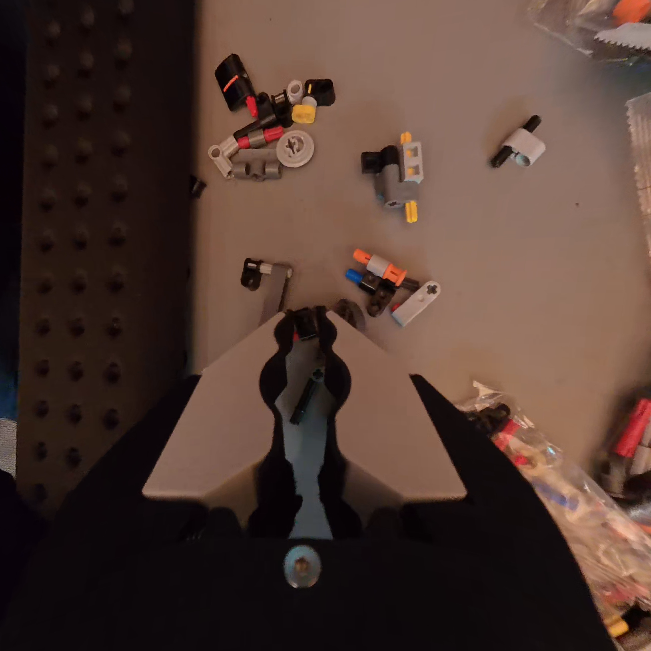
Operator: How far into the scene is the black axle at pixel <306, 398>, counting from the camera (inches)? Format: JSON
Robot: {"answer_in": 6.0}
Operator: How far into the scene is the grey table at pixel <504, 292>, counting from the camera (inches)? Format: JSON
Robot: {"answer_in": 5.9}
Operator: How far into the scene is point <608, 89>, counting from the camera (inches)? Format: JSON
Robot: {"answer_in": 5.9}
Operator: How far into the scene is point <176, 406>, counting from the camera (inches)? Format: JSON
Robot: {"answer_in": 3.1}
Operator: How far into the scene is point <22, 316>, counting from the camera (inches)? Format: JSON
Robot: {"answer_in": 6.4}
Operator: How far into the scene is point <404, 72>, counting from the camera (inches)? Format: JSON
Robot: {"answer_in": 6.5}
